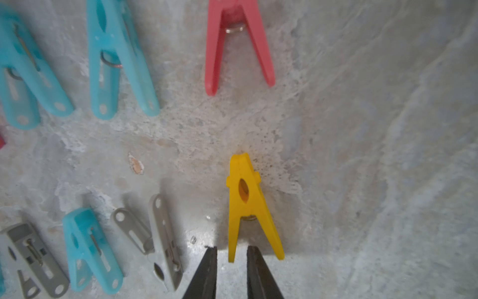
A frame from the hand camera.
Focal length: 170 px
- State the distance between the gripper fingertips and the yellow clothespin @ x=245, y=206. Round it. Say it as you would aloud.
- three centimetres
